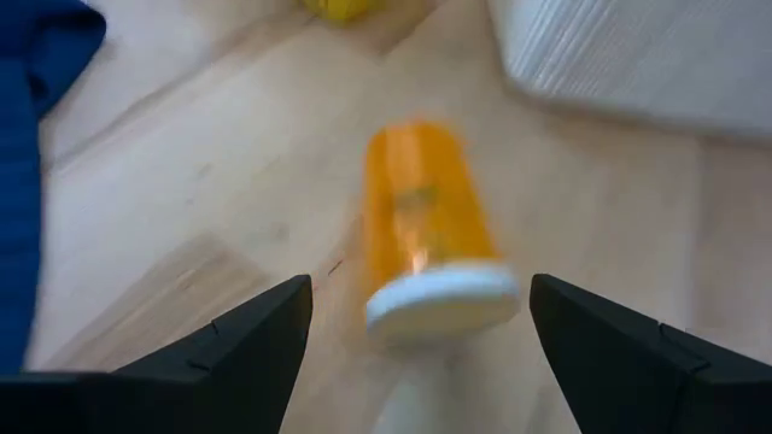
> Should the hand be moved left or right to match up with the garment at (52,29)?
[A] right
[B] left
[B]
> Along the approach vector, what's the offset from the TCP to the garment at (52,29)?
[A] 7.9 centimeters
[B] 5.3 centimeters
[A]
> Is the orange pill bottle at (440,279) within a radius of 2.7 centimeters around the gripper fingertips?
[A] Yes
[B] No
[A]
